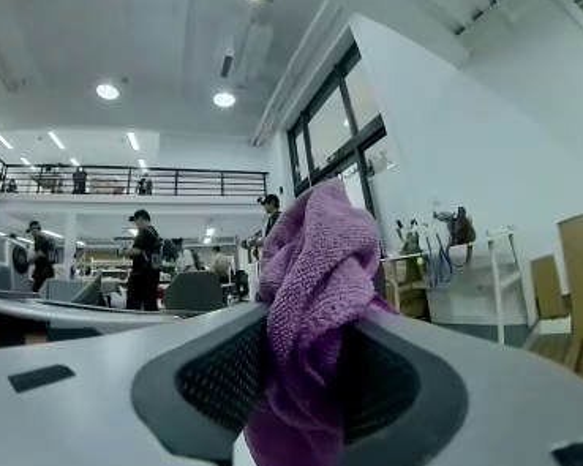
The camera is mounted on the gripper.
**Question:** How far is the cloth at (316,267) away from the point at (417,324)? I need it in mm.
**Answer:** About 40 millimeters.

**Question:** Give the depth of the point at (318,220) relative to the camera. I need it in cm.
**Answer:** About 9.9 centimeters.

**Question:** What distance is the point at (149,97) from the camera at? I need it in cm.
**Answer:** About 471.5 centimeters.

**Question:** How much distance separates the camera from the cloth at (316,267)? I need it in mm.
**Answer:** About 89 millimeters.

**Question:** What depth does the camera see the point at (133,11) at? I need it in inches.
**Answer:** About 103.3 inches.

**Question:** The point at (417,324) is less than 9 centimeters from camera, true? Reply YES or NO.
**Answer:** YES.

